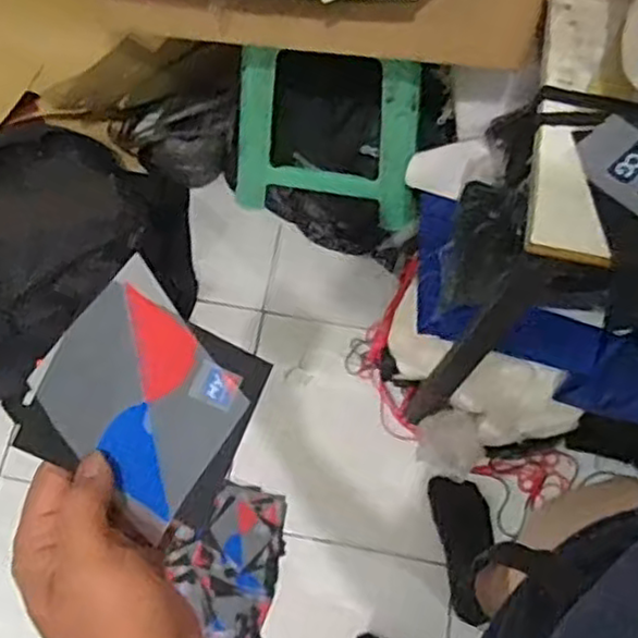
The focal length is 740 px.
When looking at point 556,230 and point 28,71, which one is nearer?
point 556,230

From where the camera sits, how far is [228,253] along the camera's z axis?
4.778ft

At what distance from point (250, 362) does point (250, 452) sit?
37.30 inches

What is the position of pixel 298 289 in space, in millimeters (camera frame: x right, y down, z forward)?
(-40, -57, 1429)

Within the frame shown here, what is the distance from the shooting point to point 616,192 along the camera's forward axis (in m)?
0.826

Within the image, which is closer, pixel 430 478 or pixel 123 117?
pixel 430 478

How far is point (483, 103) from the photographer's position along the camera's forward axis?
130.7cm

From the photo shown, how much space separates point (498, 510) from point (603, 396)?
0.916 feet

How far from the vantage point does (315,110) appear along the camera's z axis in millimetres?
1396

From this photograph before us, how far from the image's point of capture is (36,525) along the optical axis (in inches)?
12.43

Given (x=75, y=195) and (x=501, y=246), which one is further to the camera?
(x=75, y=195)

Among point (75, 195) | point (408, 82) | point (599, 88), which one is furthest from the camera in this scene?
point (75, 195)

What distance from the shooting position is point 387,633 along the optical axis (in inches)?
48.22

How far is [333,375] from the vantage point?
4.530 feet

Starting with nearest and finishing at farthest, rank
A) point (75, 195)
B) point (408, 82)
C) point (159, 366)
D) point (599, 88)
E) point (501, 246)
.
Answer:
point (159, 366)
point (599, 88)
point (501, 246)
point (408, 82)
point (75, 195)

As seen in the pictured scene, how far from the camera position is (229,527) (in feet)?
4.066

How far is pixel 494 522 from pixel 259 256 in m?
0.656

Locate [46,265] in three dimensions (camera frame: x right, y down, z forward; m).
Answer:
(-0.498, -0.099, 1.326)

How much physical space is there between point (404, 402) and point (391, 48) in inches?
23.83

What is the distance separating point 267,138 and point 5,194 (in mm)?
488

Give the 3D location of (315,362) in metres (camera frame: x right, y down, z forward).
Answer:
(-0.008, 0.080, 1.388)

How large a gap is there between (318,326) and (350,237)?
7.36 inches

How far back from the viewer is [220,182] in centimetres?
148.8
